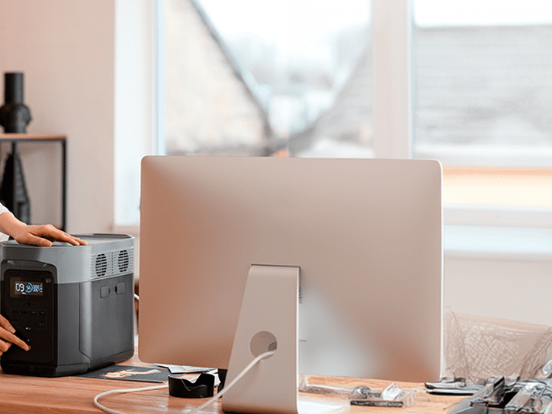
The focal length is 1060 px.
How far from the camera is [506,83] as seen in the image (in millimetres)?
3794

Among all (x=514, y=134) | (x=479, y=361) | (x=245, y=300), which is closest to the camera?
(x=245, y=300)

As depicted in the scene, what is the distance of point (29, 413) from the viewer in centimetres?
181

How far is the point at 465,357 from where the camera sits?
283 cm

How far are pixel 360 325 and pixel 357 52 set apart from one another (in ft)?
7.84

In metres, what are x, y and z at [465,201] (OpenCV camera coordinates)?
(0.69, -0.02, 3.94)

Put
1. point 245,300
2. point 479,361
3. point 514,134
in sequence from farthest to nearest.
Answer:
point 514,134, point 479,361, point 245,300

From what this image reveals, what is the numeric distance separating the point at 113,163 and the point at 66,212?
1.05ft

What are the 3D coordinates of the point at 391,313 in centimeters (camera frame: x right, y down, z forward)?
(18, 17, 171)

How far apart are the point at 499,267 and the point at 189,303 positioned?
213cm

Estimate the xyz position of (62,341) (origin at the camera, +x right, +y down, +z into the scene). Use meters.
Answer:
(-0.42, 0.26, 2.04)

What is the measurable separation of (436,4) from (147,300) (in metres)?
2.36

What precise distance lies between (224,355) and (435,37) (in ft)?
7.70

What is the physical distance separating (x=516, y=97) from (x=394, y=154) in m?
0.47

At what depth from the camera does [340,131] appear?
404 cm

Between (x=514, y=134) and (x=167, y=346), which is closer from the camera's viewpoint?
(x=167, y=346)

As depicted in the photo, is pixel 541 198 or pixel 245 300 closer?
pixel 245 300

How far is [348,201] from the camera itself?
5.57 feet

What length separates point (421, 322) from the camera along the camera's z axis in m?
1.70

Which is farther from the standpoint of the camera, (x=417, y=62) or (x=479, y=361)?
(x=417, y=62)

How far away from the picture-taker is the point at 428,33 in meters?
3.88

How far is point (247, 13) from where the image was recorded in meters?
4.14

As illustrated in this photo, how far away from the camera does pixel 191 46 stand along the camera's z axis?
427 cm
